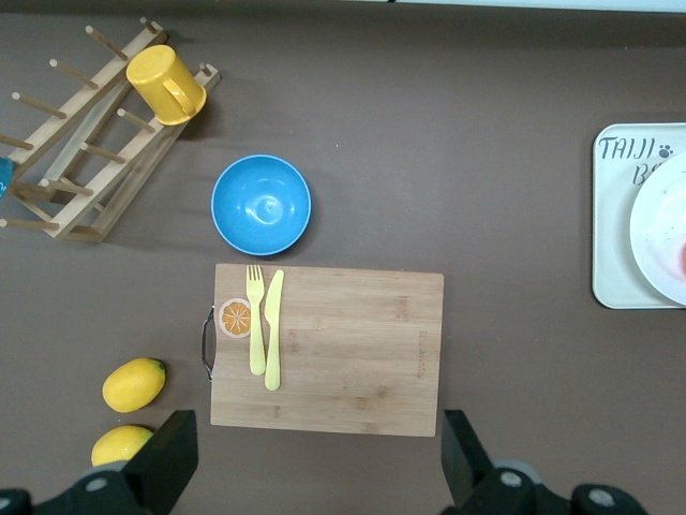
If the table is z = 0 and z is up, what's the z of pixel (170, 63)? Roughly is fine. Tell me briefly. Relative to the table, the height of pixel (170, 63) is 113 mm.
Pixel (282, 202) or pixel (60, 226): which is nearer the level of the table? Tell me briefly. Of pixel (282, 202) and pixel (60, 226), pixel (282, 202) is lower.
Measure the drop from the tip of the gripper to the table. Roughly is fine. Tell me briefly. The tool tip's height over the table is 440 mm.
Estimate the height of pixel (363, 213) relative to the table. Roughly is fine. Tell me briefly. Measured up from the table, pixel (363, 213) is at 0 mm.
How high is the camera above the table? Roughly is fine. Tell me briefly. The lens's height over the table is 603 mm.
